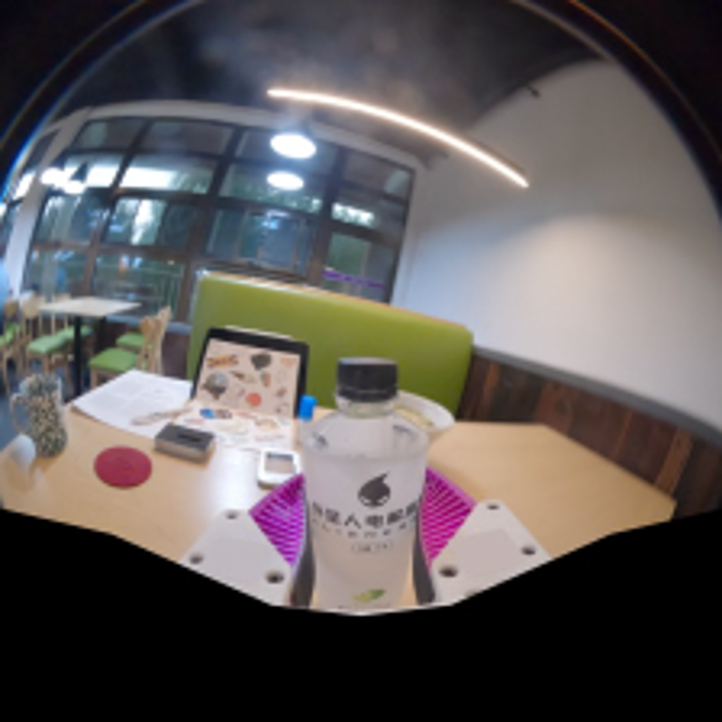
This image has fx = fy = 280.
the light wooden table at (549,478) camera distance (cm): 45
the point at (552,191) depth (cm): 104
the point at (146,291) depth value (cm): 225
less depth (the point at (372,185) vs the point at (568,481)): point at (568,481)
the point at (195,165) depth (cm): 209
